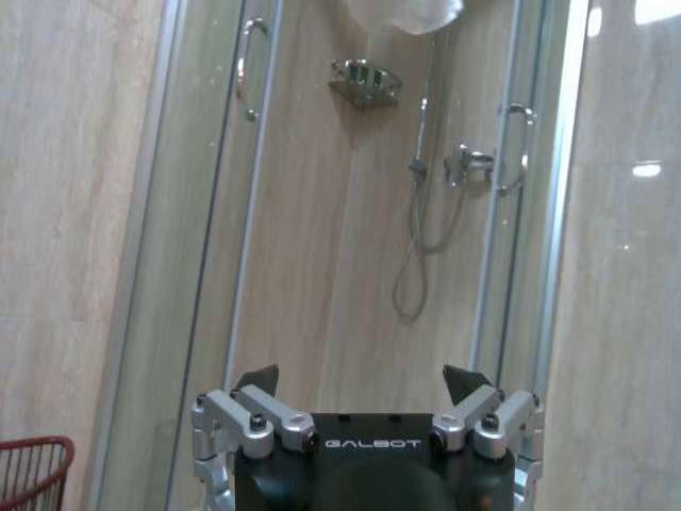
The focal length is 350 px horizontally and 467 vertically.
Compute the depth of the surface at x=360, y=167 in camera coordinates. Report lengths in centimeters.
156.6 cm
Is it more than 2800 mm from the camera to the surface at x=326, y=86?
no
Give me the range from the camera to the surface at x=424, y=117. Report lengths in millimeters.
1366 mm
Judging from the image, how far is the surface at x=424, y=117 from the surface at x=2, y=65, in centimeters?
122.5 cm
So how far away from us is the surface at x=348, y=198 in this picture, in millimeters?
1569 mm
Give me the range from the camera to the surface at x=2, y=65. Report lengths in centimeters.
74.6 cm
